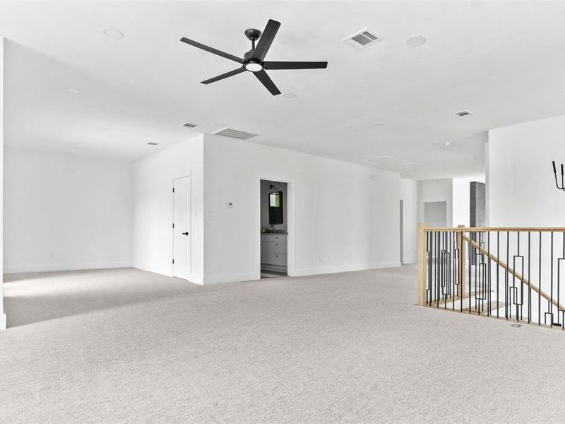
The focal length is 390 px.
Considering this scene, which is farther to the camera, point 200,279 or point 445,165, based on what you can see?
point 445,165

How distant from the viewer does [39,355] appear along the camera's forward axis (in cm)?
303

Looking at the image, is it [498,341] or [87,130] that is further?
[87,130]

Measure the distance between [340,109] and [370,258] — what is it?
531 centimetres

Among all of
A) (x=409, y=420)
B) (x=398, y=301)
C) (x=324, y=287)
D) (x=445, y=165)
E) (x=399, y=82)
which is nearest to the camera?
(x=409, y=420)

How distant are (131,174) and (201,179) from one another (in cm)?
374

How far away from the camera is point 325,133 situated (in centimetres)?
680

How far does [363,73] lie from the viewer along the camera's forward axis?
4213 millimetres

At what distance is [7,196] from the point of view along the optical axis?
8200 mm

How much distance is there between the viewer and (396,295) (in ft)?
19.1

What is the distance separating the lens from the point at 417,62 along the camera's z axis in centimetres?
392

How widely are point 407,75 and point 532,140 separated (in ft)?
9.75

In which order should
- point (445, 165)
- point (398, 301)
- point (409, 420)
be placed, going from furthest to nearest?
point (445, 165) → point (398, 301) → point (409, 420)

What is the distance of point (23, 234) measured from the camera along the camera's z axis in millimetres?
8416

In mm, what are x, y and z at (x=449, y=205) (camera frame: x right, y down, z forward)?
(5221, -209, 12099)

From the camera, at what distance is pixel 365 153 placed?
8.41 m

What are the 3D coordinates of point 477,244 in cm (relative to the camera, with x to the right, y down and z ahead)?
(283, 47, 562)

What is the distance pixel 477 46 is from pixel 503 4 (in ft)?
2.14

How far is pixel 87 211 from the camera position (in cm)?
924

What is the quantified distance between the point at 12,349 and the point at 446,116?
5.79 meters

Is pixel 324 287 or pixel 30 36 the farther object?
pixel 324 287

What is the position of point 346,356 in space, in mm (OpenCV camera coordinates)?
(493, 1112, 2993)

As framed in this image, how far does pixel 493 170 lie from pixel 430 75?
287cm
